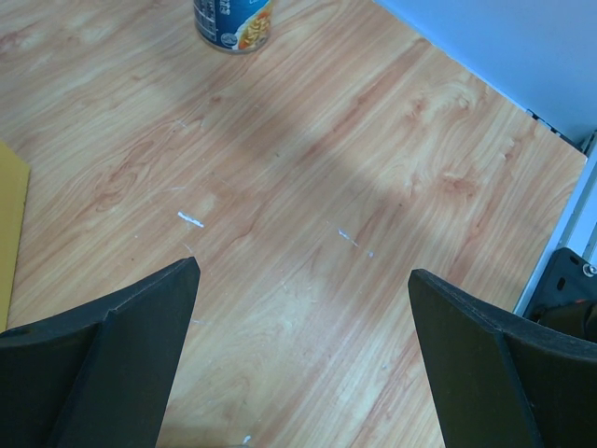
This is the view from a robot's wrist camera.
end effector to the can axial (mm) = 310
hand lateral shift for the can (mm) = left 76
